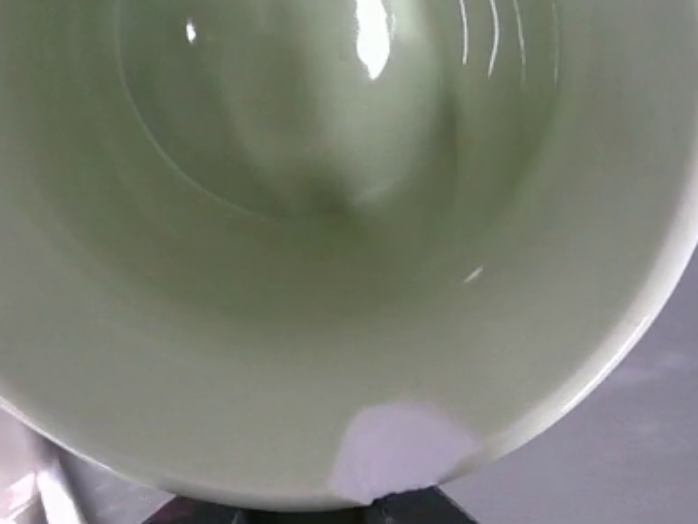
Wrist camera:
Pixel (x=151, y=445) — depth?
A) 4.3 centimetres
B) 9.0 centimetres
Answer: B)
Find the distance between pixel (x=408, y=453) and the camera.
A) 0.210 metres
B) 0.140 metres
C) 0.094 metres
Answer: C)
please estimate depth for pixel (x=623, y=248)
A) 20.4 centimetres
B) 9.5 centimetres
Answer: B)
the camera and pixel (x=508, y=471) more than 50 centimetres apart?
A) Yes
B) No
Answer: B)
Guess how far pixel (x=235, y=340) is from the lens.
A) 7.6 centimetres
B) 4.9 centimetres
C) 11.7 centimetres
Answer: C)
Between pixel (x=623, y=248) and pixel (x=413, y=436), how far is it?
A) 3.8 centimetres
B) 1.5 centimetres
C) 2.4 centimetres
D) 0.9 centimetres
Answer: A)
